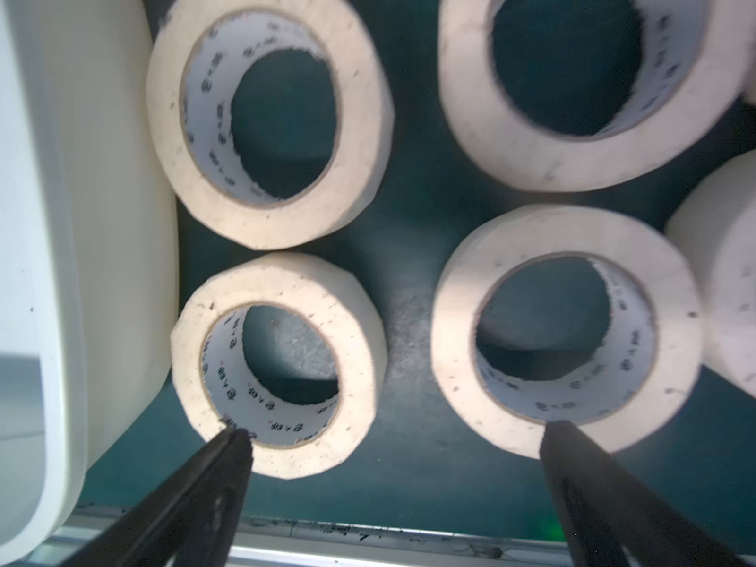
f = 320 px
Query: I need to know whether the roll at (625, 390) is less than 8 cm from the hand's fingertips. Reply YES or NO.
Result: NO
